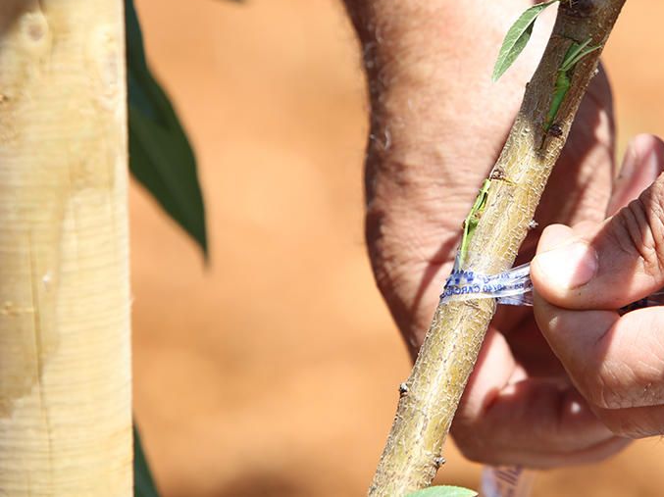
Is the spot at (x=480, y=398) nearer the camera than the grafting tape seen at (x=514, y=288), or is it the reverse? Between the spot at (x=480, y=398) and the grafting tape seen at (x=514, y=288), the lens is nearest to the grafting tape seen at (x=514, y=288).
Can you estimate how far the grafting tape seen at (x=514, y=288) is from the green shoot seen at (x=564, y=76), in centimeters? The distance of the green shoot seen at (x=564, y=76) from the grafting tape seen at (x=514, y=288) is about 6 cm.
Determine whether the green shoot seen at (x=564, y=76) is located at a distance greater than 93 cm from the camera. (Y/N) N
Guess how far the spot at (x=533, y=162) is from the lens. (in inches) In camera coordinates, the spot at (x=533, y=162) has a depth of 17 in.
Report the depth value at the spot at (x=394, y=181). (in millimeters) From where the picture was taken, the spot at (x=394, y=181) is about 595 mm away.
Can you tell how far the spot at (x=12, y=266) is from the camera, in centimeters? The spot at (x=12, y=266) sits 41 cm from the camera.
